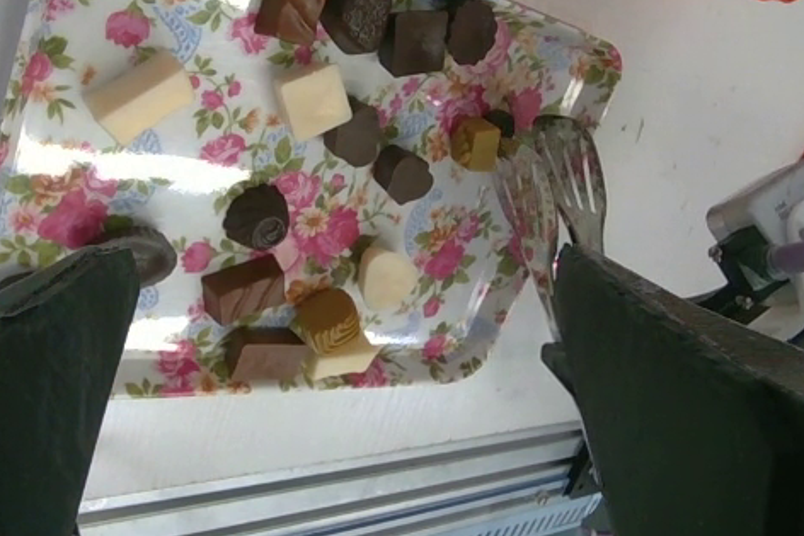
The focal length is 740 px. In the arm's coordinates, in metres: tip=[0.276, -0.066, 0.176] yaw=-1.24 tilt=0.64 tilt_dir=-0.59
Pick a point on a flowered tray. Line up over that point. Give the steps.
Flowered tray: pixel (121, 9)
Spot straight below the gripper: (121, 31)
Offset right in the picture ≈ 0.002 m
Offset up in the picture ≈ 0.008 m
Picture right, in the arm's axes = (cos(yaw), sin(yaw)) = (cos(-1.24), sin(-1.24)) = (0.325, -0.946)
Picture up, in the arm's axes = (-sin(yaw), cos(yaw)) = (0.946, 0.325)
Move = offset right × picture right + offset up × picture up = 0.002 × (0.325, -0.946) + 0.008 × (0.946, 0.325) = (0.008, 0.001) m
Target = tip + move = (0.276, -0.066) + (0.008, 0.001) = (0.284, -0.065) m
Distance to move = √(0.008² + 0.001²) = 0.008 m
Lined up to begin with (within 0.02 m)? 0.008 < 0.02, so yes
